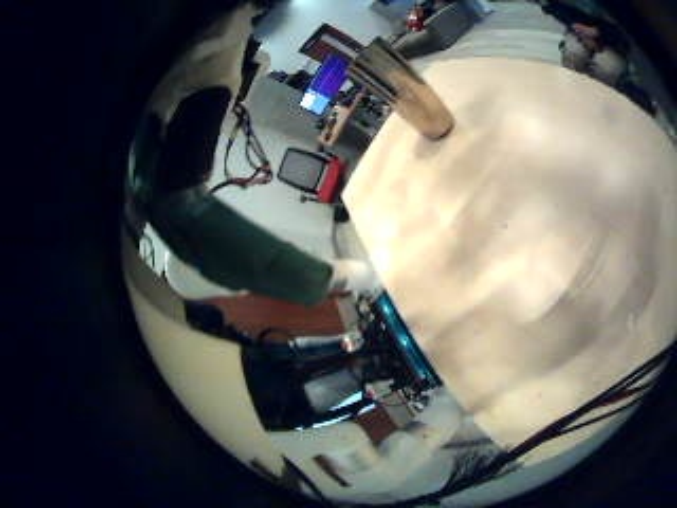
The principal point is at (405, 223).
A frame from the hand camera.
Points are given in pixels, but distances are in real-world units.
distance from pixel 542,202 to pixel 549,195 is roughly 0.016 m
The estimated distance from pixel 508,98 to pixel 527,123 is 0.100 m.
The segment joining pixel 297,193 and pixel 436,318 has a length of 2.509 m.
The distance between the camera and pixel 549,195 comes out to 0.207 m.
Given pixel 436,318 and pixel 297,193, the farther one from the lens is pixel 297,193.
